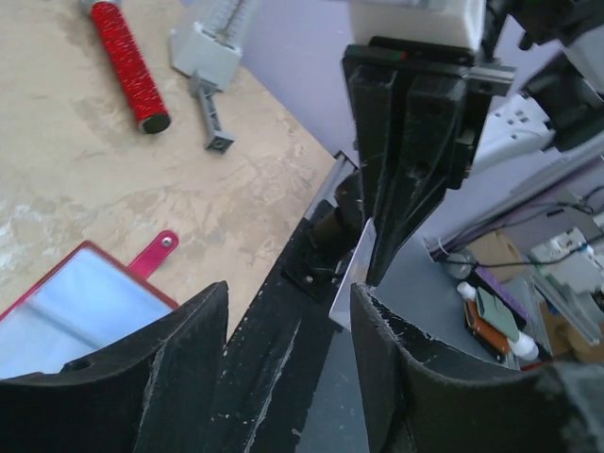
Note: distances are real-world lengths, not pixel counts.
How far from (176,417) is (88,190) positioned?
13.43 inches

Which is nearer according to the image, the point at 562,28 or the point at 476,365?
the point at 476,365

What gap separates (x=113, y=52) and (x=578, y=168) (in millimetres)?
744

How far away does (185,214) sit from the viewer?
424mm

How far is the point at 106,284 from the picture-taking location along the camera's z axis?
1.039 ft

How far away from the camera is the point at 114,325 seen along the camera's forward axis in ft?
1.001

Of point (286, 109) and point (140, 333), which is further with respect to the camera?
point (286, 109)

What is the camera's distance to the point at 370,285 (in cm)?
22.3

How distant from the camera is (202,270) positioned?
1.310 feet

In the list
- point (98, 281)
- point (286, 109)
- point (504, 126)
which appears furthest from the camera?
point (286, 109)

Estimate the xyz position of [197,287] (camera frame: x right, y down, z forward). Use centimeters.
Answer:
(-11.5, 6.0, 38.4)

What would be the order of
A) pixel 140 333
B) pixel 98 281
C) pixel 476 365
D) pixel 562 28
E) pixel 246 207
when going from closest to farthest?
1. pixel 476 365
2. pixel 140 333
3. pixel 562 28
4. pixel 98 281
5. pixel 246 207

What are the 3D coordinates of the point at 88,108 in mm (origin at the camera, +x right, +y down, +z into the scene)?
(-249, -137, 412)

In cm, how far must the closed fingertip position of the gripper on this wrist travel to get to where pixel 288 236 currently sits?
38.0

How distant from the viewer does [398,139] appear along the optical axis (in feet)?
0.626

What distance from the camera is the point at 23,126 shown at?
0.349 meters

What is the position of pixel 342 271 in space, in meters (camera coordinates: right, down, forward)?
(0.049, 0.060, 0.534)

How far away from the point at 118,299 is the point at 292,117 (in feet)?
1.695

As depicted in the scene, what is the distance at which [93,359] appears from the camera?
7.5 cm

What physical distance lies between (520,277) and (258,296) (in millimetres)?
1010

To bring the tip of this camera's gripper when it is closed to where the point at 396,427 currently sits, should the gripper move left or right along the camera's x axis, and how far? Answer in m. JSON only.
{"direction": "right", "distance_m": 0.026}

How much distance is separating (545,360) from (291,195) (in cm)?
81.4

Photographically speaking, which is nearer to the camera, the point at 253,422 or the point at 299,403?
the point at 253,422

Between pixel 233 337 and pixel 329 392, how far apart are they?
13.2 centimetres

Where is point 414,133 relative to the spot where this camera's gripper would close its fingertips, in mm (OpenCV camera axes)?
(59, -70, 26)

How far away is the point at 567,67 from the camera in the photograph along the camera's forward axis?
0.414 metres

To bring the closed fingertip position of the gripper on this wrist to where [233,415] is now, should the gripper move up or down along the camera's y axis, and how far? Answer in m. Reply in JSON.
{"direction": "down", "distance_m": 0.145}
